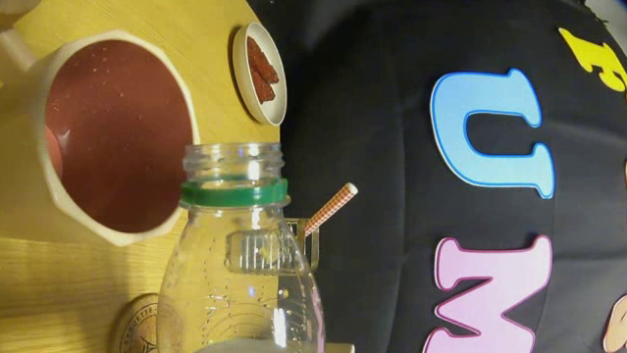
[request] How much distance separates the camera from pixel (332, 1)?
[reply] 0.792 m
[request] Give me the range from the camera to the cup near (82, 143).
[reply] 0.138 m
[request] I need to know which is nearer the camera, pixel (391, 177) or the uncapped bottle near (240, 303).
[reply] The uncapped bottle near (240, 303)
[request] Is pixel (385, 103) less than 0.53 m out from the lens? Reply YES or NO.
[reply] NO
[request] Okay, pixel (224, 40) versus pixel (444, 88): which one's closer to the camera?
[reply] Pixel (224, 40)
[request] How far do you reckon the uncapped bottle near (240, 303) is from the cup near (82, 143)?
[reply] 0.132 m
